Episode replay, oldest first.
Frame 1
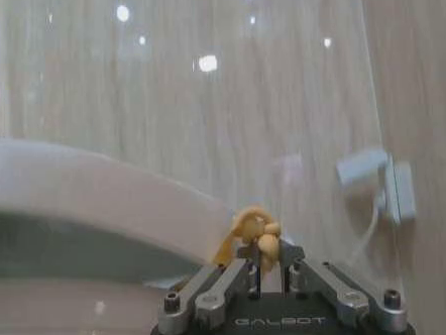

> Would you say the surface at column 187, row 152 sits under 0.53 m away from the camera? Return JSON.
{"answer": false}
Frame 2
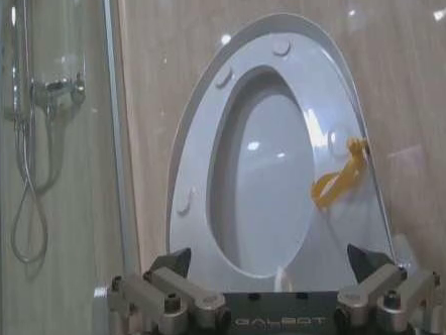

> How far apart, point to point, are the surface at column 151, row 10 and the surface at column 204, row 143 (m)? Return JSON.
{"answer_m": 0.685}
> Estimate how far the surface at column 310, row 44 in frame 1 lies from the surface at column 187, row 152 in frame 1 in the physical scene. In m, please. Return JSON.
{"answer_m": 0.374}
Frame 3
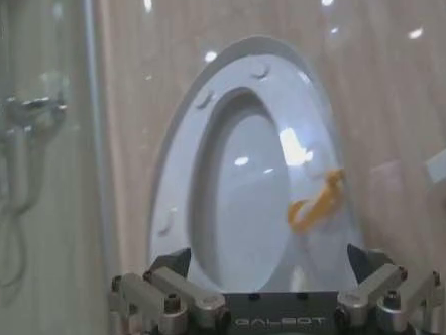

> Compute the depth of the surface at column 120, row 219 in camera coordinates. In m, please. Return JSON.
{"answer_m": 1.108}
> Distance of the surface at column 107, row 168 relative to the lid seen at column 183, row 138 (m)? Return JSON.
{"answer_m": 0.540}
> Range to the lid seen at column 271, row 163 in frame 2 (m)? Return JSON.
{"answer_m": 0.600}
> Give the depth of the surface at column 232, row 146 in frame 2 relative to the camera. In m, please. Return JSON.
{"answer_m": 0.636}
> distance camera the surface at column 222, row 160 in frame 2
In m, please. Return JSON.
{"answer_m": 0.625}
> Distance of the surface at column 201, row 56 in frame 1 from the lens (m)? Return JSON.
{"answer_m": 0.866}
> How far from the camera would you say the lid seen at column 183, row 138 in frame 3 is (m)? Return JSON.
{"answer_m": 0.684}
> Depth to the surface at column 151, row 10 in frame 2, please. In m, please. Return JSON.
{"answer_m": 1.165}
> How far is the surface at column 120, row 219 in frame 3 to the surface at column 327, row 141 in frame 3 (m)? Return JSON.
{"answer_m": 0.806}
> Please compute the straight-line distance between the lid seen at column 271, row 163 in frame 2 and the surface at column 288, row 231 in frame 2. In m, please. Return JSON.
{"answer_m": 0.111}
